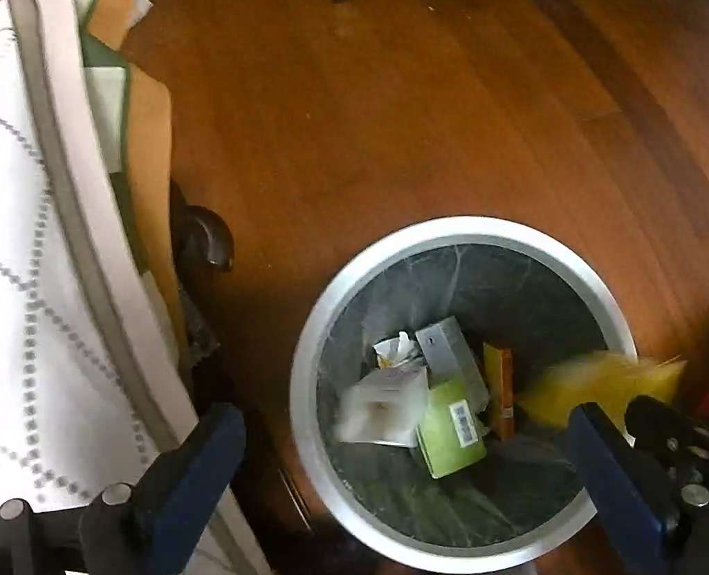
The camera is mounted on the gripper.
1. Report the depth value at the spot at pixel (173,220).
46.2 cm
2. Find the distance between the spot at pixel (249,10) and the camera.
69.0 cm
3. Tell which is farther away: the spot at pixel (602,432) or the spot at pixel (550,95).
The spot at pixel (550,95)
